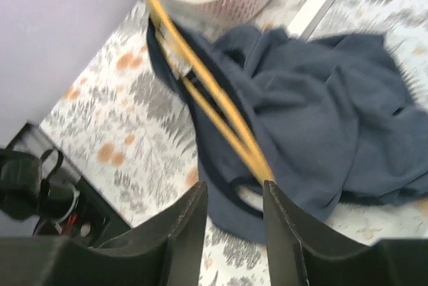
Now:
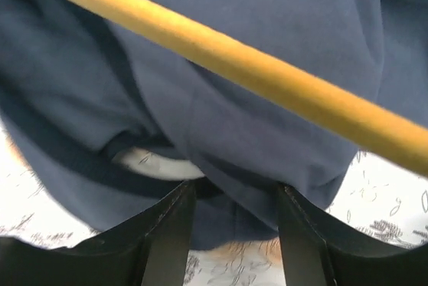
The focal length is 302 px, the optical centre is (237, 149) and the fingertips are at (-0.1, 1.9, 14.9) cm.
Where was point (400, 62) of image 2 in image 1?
[371, 152]
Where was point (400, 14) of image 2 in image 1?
[372, 133]
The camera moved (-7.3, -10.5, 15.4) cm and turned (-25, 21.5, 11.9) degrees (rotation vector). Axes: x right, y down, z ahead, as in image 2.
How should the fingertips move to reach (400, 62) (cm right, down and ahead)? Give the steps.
Match in image 1: (371, 152)
Lens distortion: small
Corrected for the turn = (371, 152) rotated by (25, -21.5, -11.9) degrees = (240, 0)
Parallax in x = 240 - 400 = -160 px
Pixels from centre = 240 - 237 = 3 px
Depth = (focal length * move right - pixels from centre * move ahead) / parallax = (302 * (-7.3) - 3 * 15.4) / (-160) = (-2204.6 - 46.2) / (-160) = -2250.8 / (-160) = 14.1 cm
Right of the camera = (x - centre x) * depth / focal length = (400 - 237) * 14.1 / 302 = 7.6 cm
Down from the camera = (y - centre y) * depth / focal length = (62 - 149) * 14.1 / 302 = -4.1 cm
From the fingertips = (right, down, depth) - fingertips = (7.6, -4.1, 14.1) - (-0.1, 1.9, 14.9) = (7.7, -6.0, -0.8) cm
Would the fingertips close on that exact spot? no
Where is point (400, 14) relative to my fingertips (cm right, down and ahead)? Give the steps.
Match in image 1: (372, 133)
Lens distortion: small
Corrected for the turn = (372, 133) rotated by (25, -21.5, -11.9) degrees = (239, -22)
Parallax in x = 239 - 400 = -161 px
Pixels from centre = 239 - 237 = 2 px
Depth = (focal length * move right - pixels from centre * move ahead) / parallax = (302 * (-7.3) - 2 * 15.4) / (-161) = (-2204.6 - 30.8) / (-161) = -2235.4 / (-161) = 13.9 cm
Right of the camera = (x - centre x) * depth / focal length = (400 - 237) * 13.9 / 302 = 7.5 cm
Down from the camera = (y - centre y) * depth / focal length = (14 - 149) * 13.9 / 302 = -6.2 cm
From the fingertips = (right, down, depth) - fingertips = (7.5, -6.2, 13.9) - (-0.1, 1.9, 14.9) = (7.6, -8.1, -1.0) cm
Would the fingertips close on that exact spot? no
